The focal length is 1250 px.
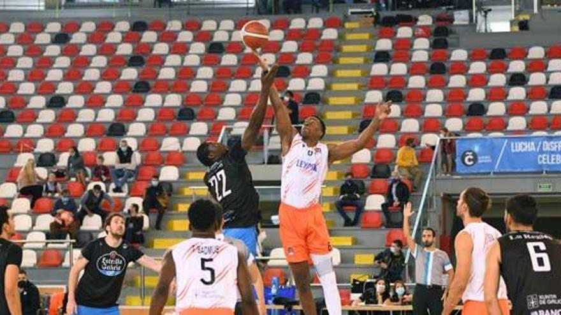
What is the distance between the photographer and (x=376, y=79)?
31.9 metres

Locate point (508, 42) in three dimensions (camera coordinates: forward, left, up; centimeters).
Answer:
(3331, -606, 307)

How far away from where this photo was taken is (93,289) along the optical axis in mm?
14016

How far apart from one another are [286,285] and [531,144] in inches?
243

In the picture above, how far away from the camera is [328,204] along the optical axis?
26797 mm

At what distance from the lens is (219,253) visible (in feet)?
31.1

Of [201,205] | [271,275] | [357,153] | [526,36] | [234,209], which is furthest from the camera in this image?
[526,36]

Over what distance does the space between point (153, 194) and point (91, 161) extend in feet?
10.8

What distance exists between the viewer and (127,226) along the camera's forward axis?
26.0 meters

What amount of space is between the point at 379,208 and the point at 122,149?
626cm

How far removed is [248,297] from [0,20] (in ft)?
99.1

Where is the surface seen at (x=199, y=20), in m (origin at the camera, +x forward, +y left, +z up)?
(36.78, 2.39, 4.02)

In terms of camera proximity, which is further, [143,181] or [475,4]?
[475,4]

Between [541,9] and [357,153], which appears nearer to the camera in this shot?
[357,153]

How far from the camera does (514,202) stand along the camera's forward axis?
32.5ft

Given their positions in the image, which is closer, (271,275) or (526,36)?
(271,275)

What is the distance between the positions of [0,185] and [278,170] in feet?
23.5

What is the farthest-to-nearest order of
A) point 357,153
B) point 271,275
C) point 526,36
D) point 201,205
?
point 526,36, point 357,153, point 271,275, point 201,205

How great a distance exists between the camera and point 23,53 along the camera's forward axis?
35656mm

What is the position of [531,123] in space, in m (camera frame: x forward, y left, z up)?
(28.70, -5.76, 0.79)

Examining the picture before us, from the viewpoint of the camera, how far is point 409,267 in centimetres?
2262

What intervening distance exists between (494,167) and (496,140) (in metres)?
0.62

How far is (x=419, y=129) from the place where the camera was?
2916 centimetres
